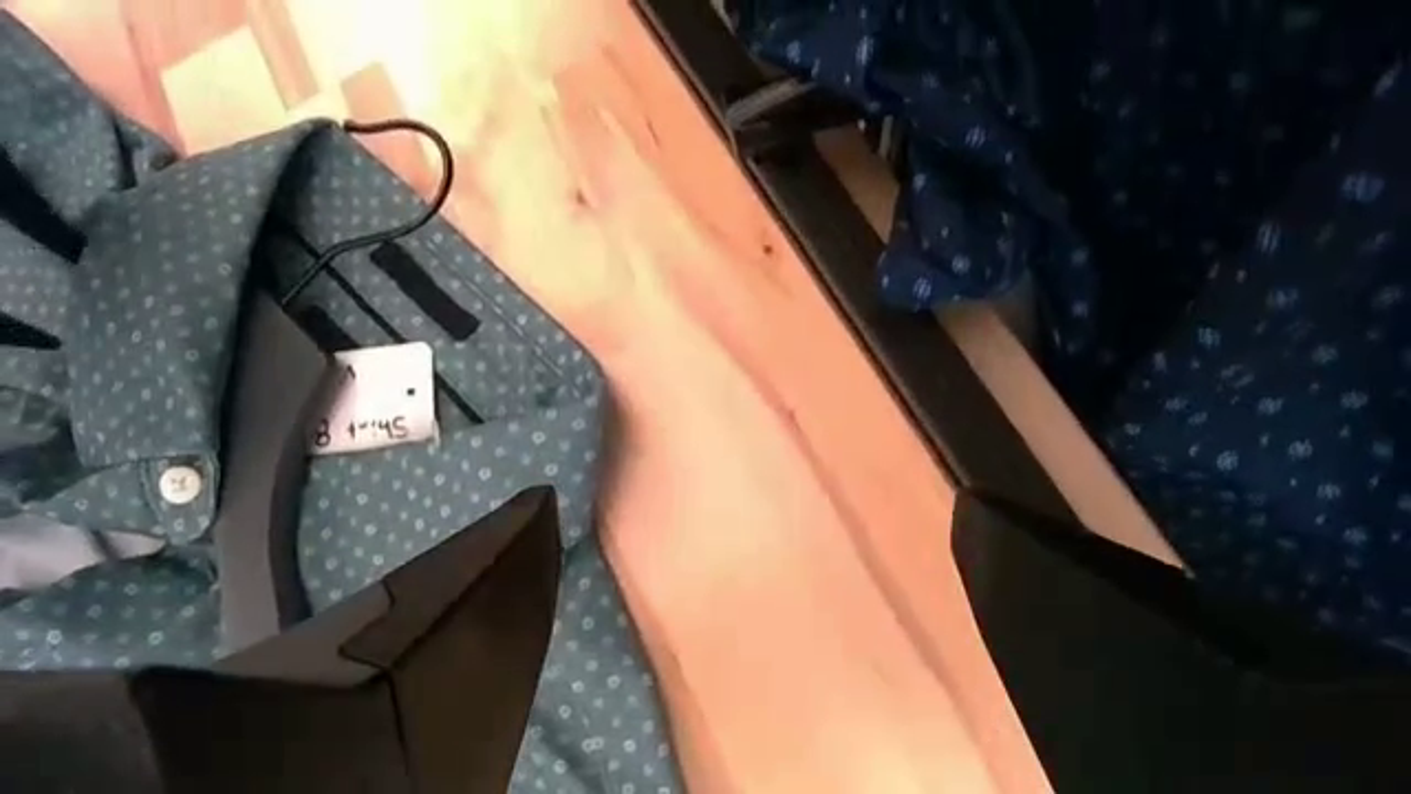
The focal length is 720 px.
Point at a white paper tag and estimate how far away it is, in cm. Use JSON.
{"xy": [380, 415], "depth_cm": 24.2}
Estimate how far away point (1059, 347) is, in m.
0.214
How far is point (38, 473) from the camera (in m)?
0.239
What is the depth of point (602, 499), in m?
0.227
